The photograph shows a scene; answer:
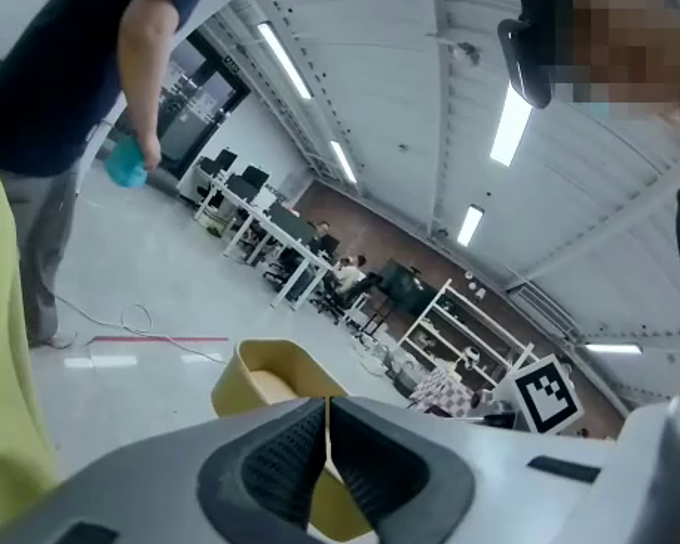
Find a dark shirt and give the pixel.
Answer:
(86, 75)

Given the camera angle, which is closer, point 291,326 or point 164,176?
point 291,326

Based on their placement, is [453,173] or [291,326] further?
[453,173]

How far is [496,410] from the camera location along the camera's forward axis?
0.158 metres

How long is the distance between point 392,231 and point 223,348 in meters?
4.396

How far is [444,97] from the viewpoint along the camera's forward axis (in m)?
1.788

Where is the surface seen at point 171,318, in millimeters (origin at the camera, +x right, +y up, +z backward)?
(-975, -261, -1078)

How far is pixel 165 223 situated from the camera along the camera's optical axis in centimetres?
222.9

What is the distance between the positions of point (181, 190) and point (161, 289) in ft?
11.684

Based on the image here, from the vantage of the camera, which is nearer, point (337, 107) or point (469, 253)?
point (337, 107)

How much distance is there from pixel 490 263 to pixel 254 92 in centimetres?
568.3

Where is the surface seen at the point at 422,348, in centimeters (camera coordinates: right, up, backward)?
(156.9, -142.5, -395.7)

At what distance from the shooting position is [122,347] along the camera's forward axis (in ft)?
2.212

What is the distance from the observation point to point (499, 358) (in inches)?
132.58

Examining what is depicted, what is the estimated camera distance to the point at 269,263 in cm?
432.8

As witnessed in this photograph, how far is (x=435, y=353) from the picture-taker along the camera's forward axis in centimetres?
387.9

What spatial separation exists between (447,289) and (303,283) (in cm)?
281.8

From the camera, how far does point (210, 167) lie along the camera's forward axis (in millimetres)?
3479
